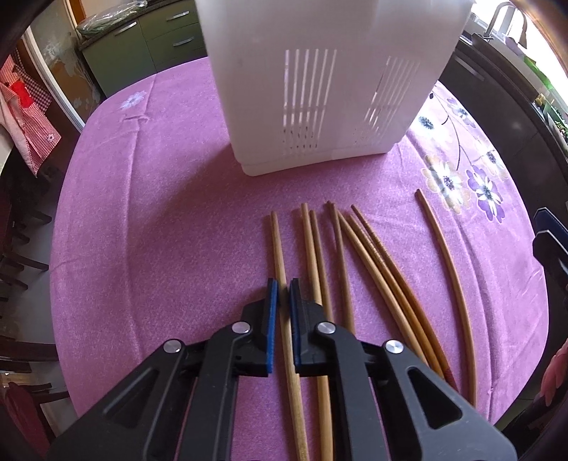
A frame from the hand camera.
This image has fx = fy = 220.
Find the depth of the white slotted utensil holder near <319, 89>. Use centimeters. Around 9.1 cm.
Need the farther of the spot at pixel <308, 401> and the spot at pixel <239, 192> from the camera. The spot at pixel <239, 192>.
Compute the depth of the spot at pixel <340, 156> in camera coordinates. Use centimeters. Around 15.7 cm.
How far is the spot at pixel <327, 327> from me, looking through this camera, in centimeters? Around 7.8 cm.
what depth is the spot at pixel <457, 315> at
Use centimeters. Around 12.0 cm.
